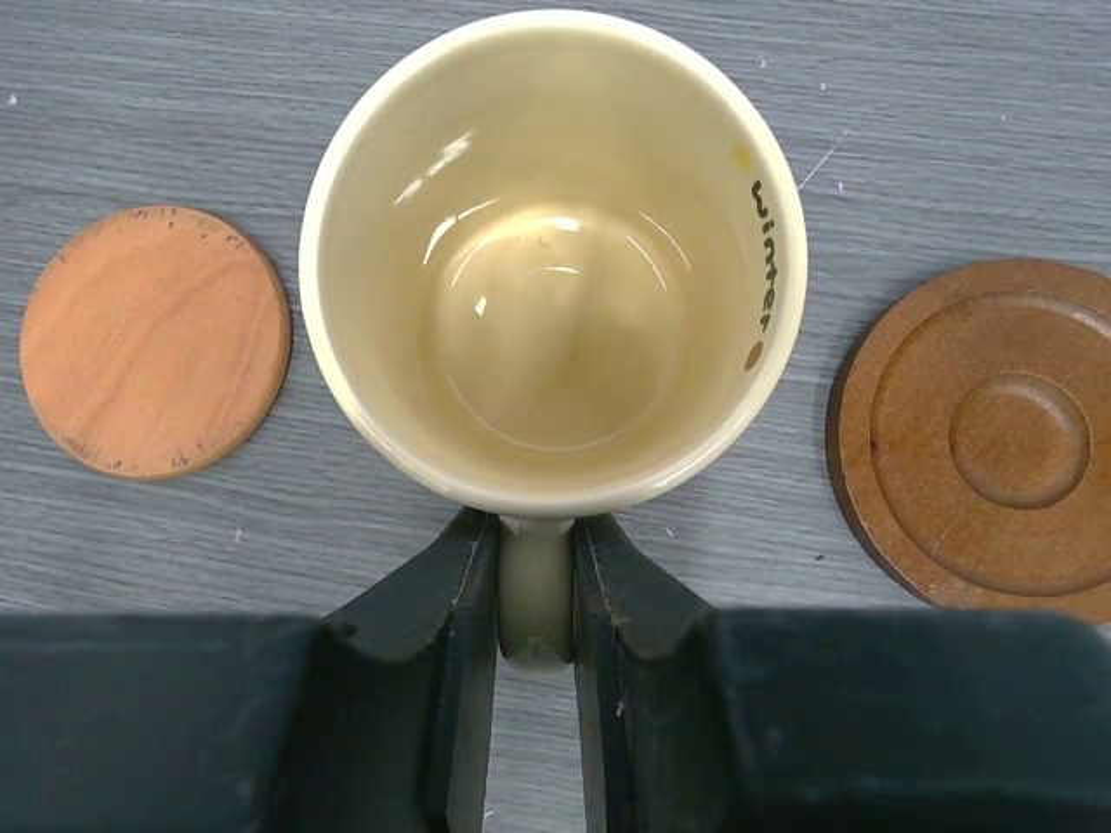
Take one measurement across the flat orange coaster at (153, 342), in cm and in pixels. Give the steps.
Actual size ~ 8.9 cm
Edges: (155, 205), (155, 478)
Apparent size = 478 - 205 = 273 px
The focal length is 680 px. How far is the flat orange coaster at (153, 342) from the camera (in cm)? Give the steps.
Depth = focal length * actual size / apparent size = 680 * 8.9 / 273 = 22.2 cm
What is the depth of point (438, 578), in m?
0.093
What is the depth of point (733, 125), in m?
0.103
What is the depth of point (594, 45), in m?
0.103
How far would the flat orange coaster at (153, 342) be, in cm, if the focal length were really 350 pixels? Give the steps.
Depth = focal length * actual size / apparent size = 350 * 8.9 / 273 = 11.4 cm
